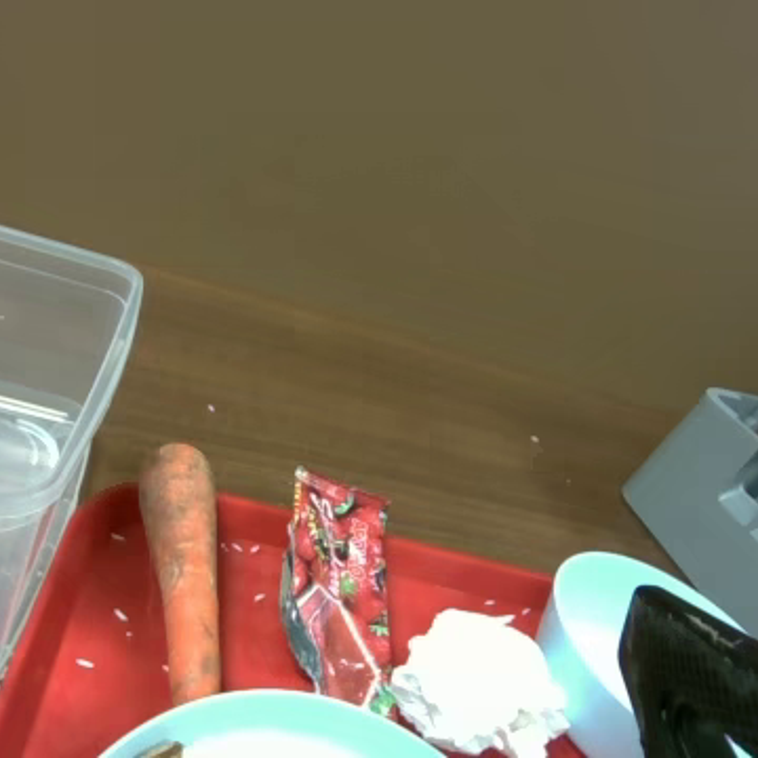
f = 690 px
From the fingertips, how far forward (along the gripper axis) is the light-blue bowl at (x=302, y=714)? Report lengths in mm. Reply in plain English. The light-blue bowl at (x=302, y=714) lies ahead of the gripper tips, along the gripper axis, by 104 mm.
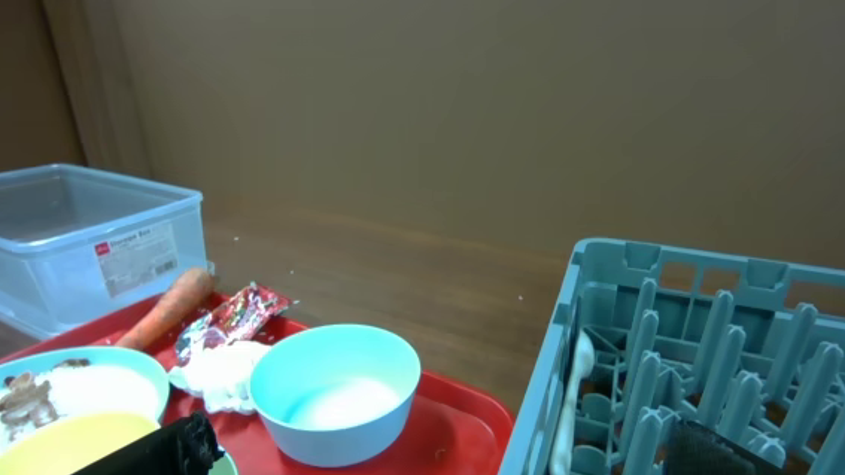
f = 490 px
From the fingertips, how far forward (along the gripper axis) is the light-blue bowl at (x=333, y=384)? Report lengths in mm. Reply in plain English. The light-blue bowl at (x=333, y=384) lies ahead of the gripper tips, along the gripper axis, by 242 mm.
